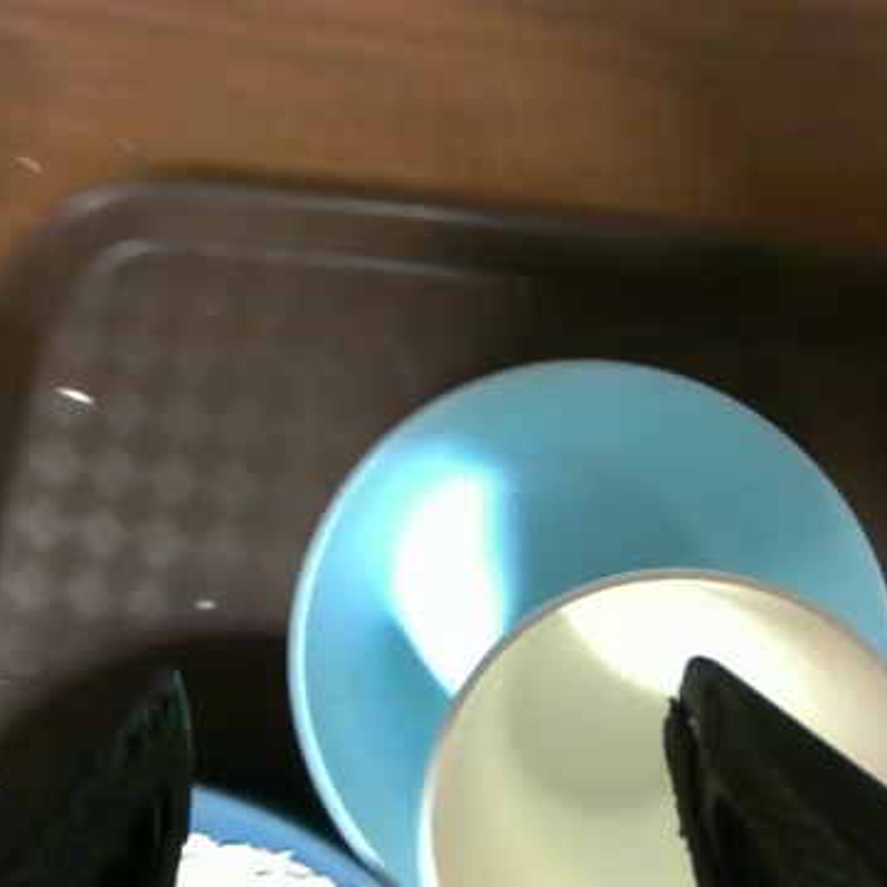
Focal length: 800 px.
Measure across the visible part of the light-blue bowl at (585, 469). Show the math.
Real size ≈ 11.5 cm
Opposite edges: (294, 698), (816, 467)
Size in pixels = sqrt((816 - 294)^2 + (698 - 467)^2) = 571 px
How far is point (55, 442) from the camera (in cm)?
22.9
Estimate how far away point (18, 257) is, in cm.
23.7
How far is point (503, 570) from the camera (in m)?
0.209
